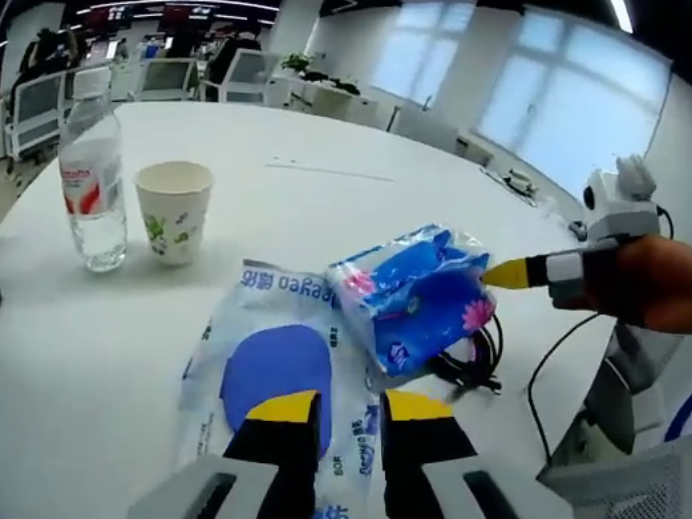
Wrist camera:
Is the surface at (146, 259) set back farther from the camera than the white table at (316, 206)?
No
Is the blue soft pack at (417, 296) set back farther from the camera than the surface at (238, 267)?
No
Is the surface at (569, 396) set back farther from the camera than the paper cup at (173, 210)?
Yes
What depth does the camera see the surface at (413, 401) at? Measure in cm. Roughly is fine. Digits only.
9
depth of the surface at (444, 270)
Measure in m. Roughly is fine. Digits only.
0.22
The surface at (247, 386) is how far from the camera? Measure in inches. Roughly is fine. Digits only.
6
